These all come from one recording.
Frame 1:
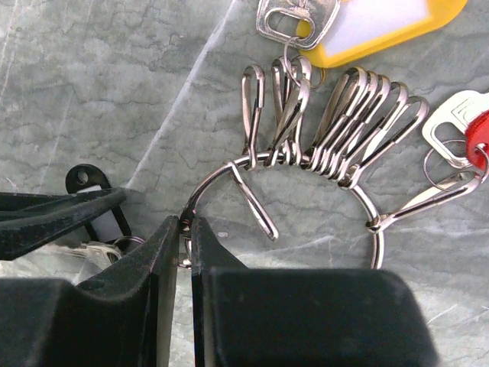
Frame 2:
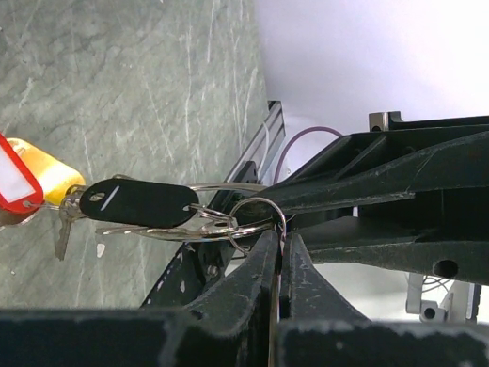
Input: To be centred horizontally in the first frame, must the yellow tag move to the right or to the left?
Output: left
